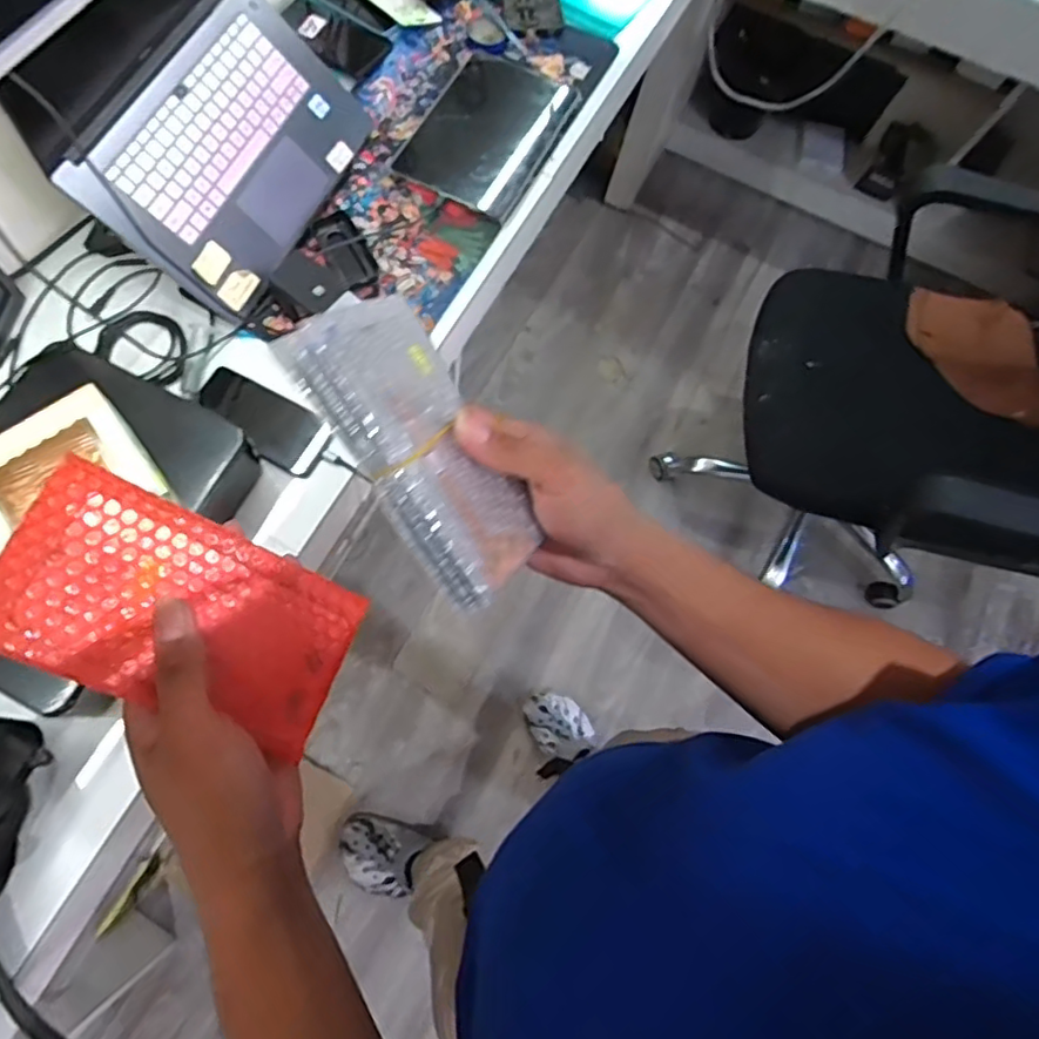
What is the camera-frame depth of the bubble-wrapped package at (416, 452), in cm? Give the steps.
Edges: (328, 308), (510, 575)
Actual size across the line of sight ≈ 17.4 cm
Size in pixels = √((510 − 328)² + (575 − 308)²) = 323 px
Focal length ≈ 680 px
Depth = focal length × actual size ÷ size in pixels = 680 × 17.4 ÷ 323 = 36.6 cm
